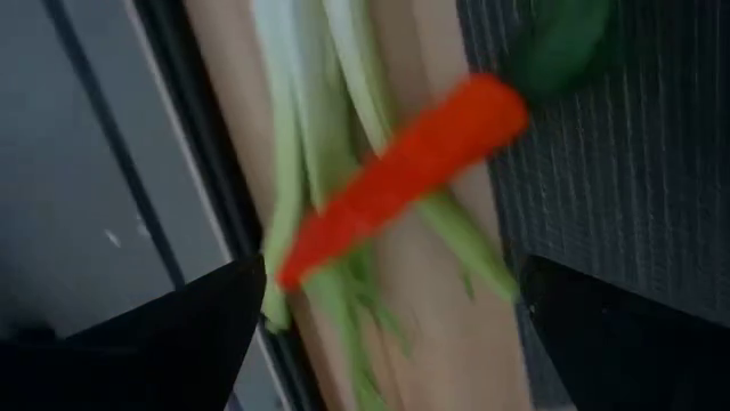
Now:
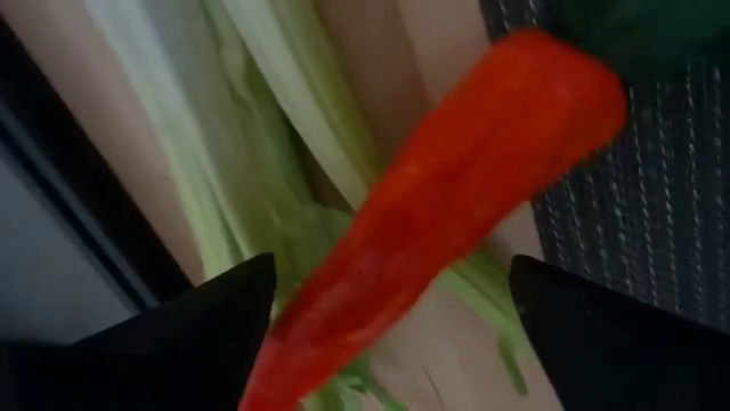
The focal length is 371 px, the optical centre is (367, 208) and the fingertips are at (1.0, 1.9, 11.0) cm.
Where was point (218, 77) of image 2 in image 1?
[322, 79]
